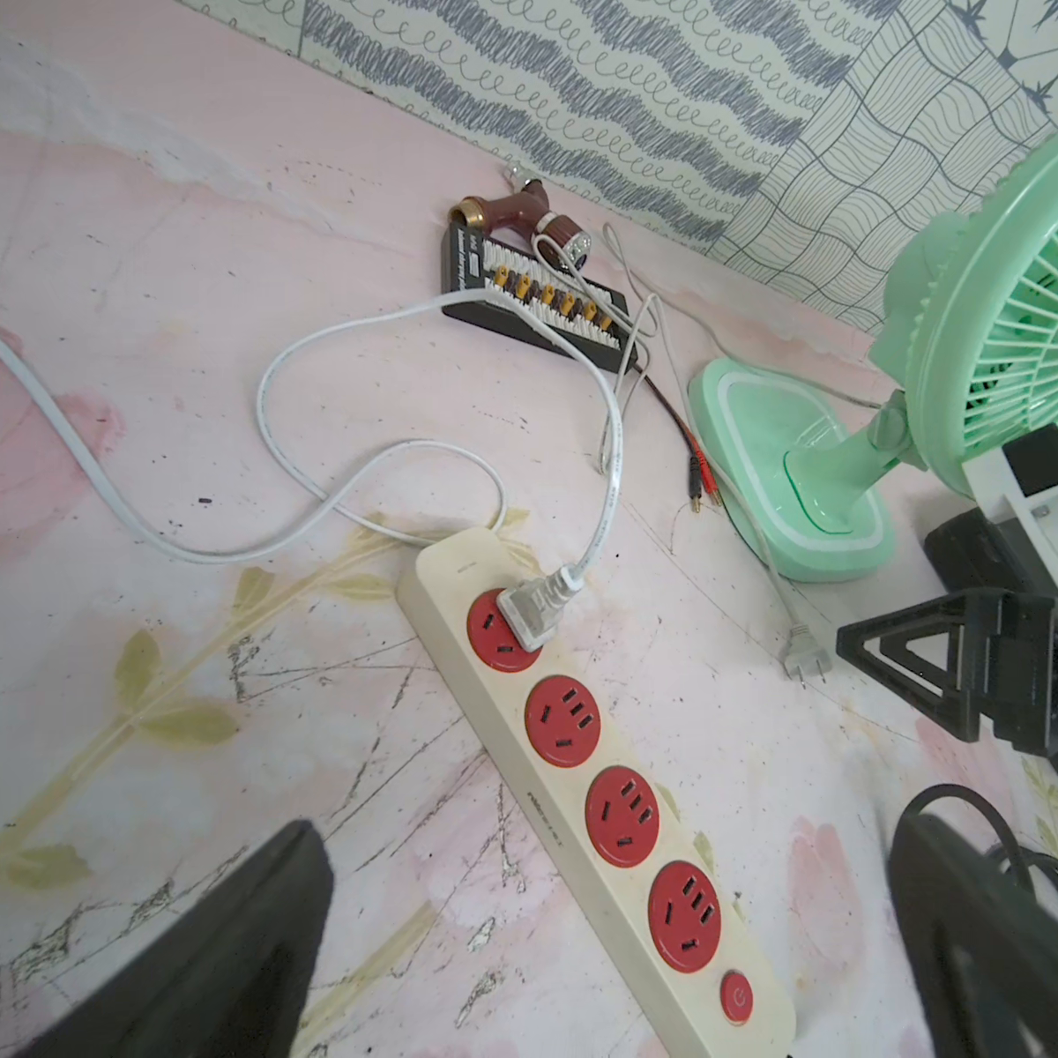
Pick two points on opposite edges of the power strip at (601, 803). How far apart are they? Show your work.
Real size ≈ 5.1 cm
Edge pixels: (542, 839), (647, 776)
Size in pixels = √((647 − 542)² + (839 − 776)²) = 122 px
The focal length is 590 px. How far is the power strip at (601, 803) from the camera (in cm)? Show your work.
Depth = focal length × real size / size in pixels = 590 × 5.1 / 122 = 24.7 cm
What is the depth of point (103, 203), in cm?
29.1
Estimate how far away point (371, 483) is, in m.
0.299
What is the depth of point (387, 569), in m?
0.282
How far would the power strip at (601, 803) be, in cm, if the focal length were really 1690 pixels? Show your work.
Depth = focal length × real size / size in pixels = 1690 × 5.1 / 122 = 70.6 cm
